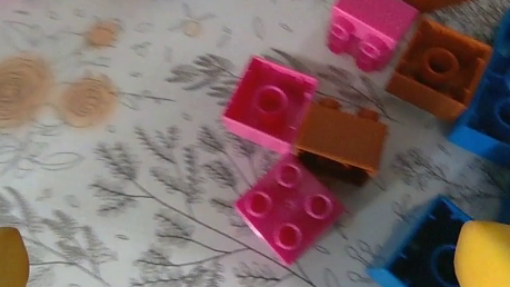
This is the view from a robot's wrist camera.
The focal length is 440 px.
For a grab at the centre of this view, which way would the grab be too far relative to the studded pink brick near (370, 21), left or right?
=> left
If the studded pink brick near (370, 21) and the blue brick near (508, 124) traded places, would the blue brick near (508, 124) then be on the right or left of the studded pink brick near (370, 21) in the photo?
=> left
